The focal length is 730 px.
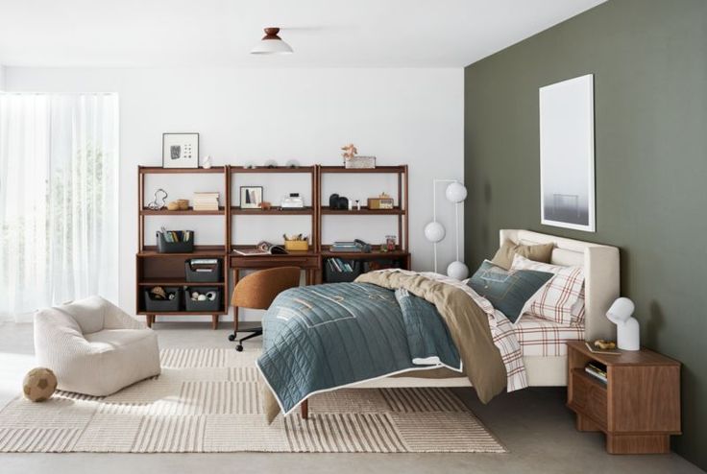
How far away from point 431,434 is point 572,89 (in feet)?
8.60

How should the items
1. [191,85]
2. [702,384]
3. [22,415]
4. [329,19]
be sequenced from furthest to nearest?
[191,85] → [329,19] → [22,415] → [702,384]

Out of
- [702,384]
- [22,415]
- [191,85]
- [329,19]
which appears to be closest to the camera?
[702,384]

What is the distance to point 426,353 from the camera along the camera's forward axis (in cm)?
416

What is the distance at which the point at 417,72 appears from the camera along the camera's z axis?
766 centimetres

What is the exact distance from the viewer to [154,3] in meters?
4.82

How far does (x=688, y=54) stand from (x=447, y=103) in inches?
156

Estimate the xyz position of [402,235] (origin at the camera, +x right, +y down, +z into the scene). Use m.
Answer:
(0.52, -0.02, 7.69)

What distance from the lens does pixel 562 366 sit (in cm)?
438

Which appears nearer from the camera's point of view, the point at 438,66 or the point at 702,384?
the point at 702,384

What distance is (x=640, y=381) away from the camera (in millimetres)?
3826

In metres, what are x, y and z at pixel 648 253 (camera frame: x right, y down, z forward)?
(1.70, 0.10, 4.21)

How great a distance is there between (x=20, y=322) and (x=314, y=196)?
129 inches

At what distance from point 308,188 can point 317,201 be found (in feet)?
1.16

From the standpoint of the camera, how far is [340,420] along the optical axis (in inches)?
173

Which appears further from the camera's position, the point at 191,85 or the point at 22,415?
the point at 191,85

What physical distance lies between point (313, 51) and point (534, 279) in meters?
3.17

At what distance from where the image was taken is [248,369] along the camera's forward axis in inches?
221

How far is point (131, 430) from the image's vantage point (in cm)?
418

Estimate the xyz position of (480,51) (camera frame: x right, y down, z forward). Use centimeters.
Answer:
(116, -170, 670)

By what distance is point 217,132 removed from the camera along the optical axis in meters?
7.58

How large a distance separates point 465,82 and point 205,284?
338cm

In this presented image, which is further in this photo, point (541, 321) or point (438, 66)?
point (438, 66)
